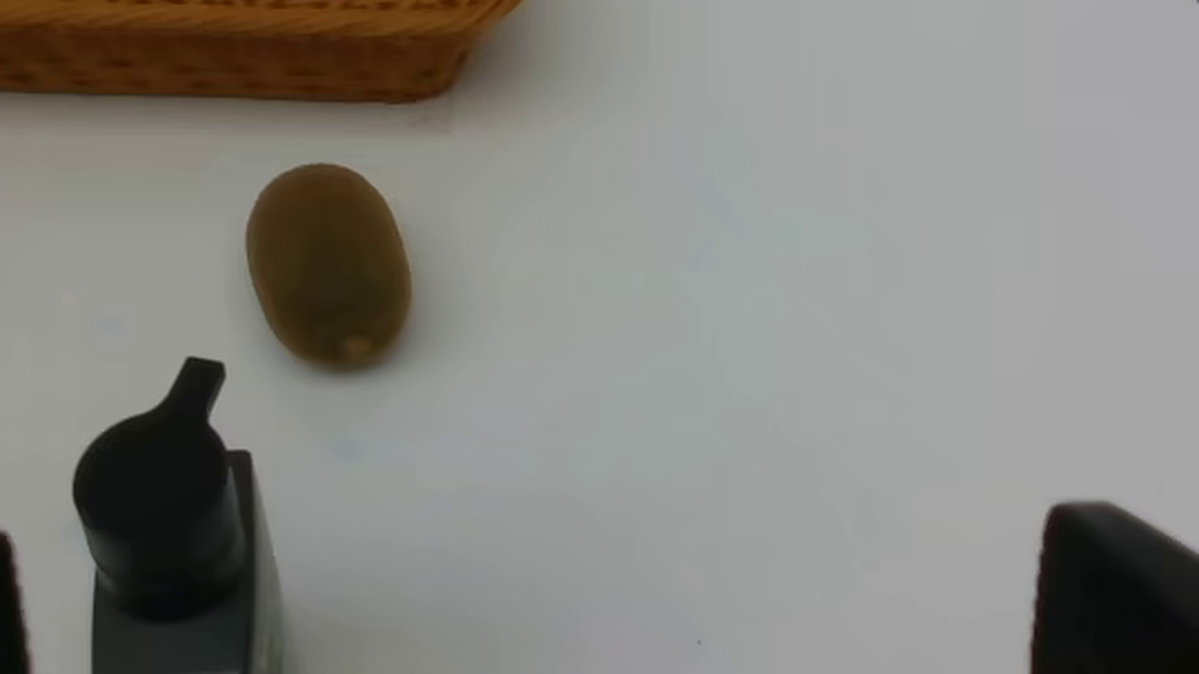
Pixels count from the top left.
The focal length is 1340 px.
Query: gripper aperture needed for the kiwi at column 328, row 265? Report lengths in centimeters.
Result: 5.3 centimeters
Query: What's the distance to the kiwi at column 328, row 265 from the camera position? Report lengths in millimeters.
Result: 444 millimeters
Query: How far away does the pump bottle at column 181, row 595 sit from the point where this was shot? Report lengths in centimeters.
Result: 27.6 centimeters
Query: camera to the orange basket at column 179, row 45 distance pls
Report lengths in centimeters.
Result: 52.2 centimeters
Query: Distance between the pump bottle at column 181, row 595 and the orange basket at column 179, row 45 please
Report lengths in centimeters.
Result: 29.3 centimeters
